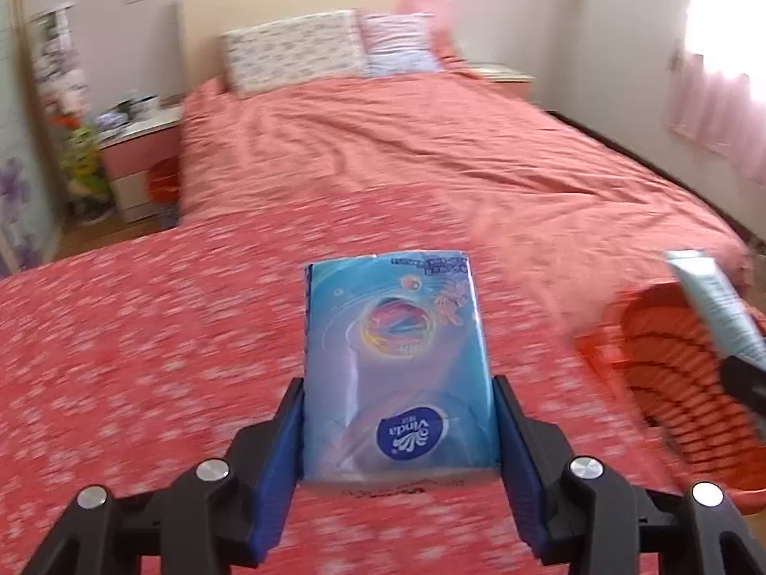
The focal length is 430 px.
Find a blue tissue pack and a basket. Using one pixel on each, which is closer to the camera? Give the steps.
Blue tissue pack: pixel (397, 386), depth ≈ 10.8 cm
Basket: pixel (655, 361), depth ≈ 47.5 cm
Compare the depths: 10.8 < 47.5
Answer: blue tissue pack
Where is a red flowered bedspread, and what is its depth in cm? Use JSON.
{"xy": [117, 367], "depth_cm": 29.6}
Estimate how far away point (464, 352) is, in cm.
11.4
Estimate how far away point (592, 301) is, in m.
0.74
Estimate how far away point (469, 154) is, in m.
1.26
